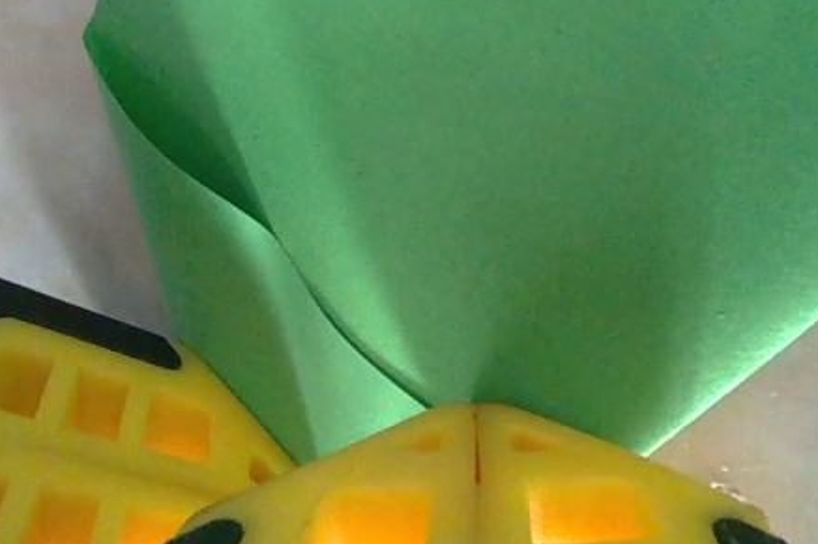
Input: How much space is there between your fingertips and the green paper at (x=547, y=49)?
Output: 2.0 in
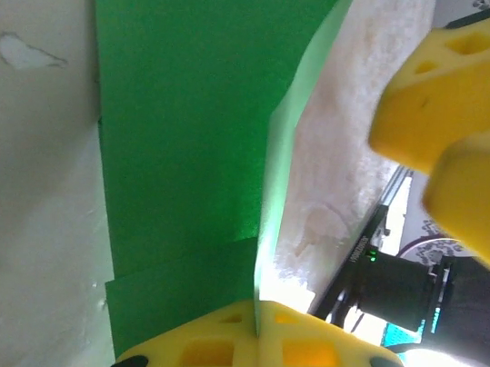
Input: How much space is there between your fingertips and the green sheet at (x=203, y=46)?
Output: 2.8 in
